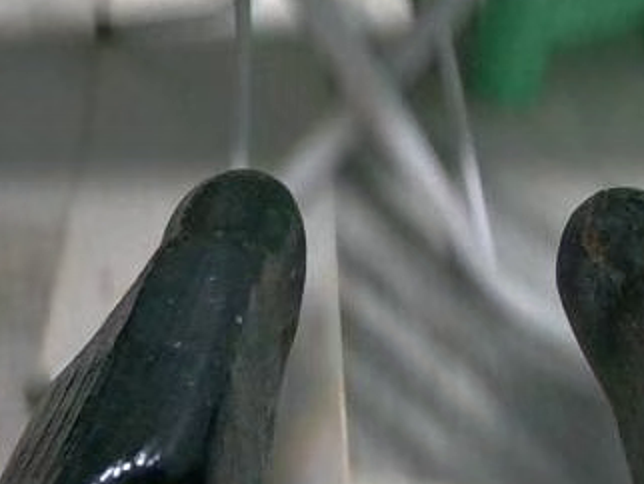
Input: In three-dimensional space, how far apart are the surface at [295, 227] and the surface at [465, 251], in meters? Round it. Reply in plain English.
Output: The surface at [295, 227] and the surface at [465, 251] sit about 0.80 meters from each other.
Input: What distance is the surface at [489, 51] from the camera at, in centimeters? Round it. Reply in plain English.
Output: From the lens, the surface at [489, 51] is about 99 centimeters away.
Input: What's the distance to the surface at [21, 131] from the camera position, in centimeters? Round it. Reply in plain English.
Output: Looking through the camera, the surface at [21, 131] is about 96 centimeters away.
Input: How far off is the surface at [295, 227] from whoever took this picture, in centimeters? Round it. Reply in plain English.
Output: The surface at [295, 227] sits 9 centimeters from the camera.
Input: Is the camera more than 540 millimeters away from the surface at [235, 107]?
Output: yes
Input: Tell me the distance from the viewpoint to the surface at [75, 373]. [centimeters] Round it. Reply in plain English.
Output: Seen from the camera, the surface at [75, 373] lies at a depth of 7 centimeters.
